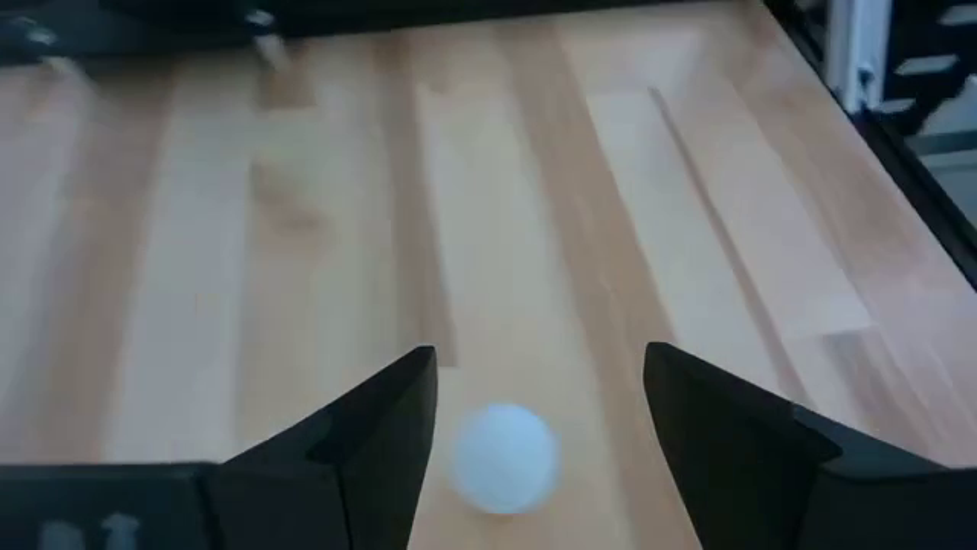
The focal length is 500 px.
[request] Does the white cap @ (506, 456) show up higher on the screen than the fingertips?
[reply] No.
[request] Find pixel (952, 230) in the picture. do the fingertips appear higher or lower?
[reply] Lower.
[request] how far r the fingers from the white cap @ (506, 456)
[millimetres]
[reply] ~30 mm.
